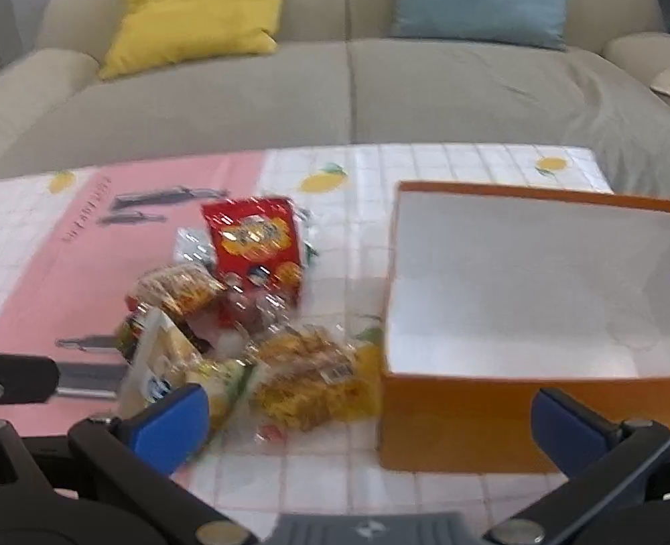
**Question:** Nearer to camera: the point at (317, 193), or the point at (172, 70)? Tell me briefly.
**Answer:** The point at (317, 193) is closest.

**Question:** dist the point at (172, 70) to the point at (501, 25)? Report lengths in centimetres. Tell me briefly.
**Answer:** Roughly 79.9 cm.

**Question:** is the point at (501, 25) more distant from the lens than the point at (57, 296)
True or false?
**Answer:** True.

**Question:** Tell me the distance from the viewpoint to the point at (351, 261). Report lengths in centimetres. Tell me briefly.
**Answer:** Approximately 53.1 cm.

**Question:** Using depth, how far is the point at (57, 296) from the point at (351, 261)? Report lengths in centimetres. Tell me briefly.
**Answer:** I get 33.9 cm.

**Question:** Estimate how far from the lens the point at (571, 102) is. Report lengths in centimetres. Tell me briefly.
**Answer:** Close to 82.4 cm.

